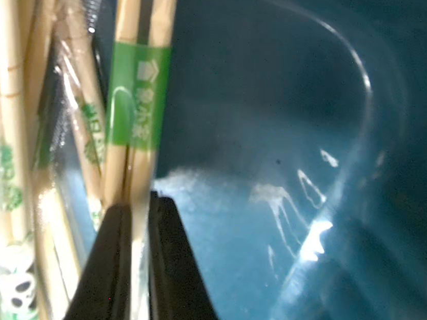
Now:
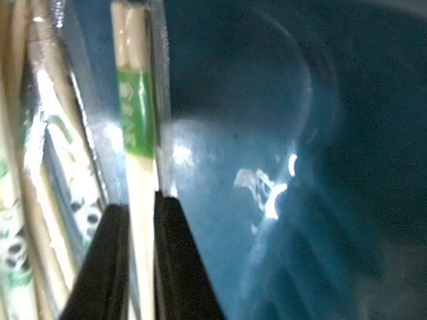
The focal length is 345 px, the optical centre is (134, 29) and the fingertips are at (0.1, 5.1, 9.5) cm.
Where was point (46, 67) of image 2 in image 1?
[72, 79]
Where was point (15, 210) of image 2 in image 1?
[26, 244]
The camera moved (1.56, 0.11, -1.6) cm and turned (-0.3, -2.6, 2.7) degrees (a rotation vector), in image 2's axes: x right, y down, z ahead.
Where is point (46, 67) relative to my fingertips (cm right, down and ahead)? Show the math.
Match in image 1: (72, 79)
Lens distortion: small
Corrected for the turn = (72, 79) rotated by (0.3, 2.6, -2.7) degrees = (90, 79)
Shift in x = 90 − 46 = 44 px
Pixels from centre = 90 − 134 = -44 px
Depth = (focal length × move right − pixels from centre × move ahead) ÷ shift = (345 × 1.56 − (-44) × (-1.6)) ÷ 44 = (538.2 − 70.4) ÷ 44 = 467.8 ÷ 44 = 10.6 cm
Right of the camera = (x − centre x) × depth ÷ focal length = (46 − 134) × 10.6 ÷ 345 = -2.7 cm
Down from the camera = (y − centre y) × depth ÷ focal length = (67 − 29) × 10.6 ÷ 345 = 1.2 cm
Offset = (right, down, depth) − fingertips = (-2.7, 1.2, 10.6) − (0.1, 5.1, 9.5) = (-2.8, -3.9, 1.1) cm
Between the fingers? no
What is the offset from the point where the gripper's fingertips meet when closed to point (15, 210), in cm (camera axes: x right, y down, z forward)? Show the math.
Match in image 1: (26, 244)
Lens distortion: small
Corrected for the turn = (26, 244) rotated by (0.3, 2.6, -2.7) degrees = (53, 243)
Shift in x = 53 − 15 = 38 px
Pixels from centre = 53 − 134 = -81 px
Depth = (focal length × move right − pixels from centre × move ahead) ÷ shift = (345 × 1.56 − (-81) × (-1.6)) ÷ 38 = (538.2 − 129.6) ÷ 38 = 408.6 ÷ 38 = 10.8 cm
Right of the camera ≈ -3.7 cm
Down from the camera ≈ 5.3 cm
Offset = (right, down, depth) − fingertips = (-3.7, 5.3, 10.8) − (0.1, 5.1, 9.5) = (-3.8, 0.2, 1.3) cm
Between the fingers? maybe
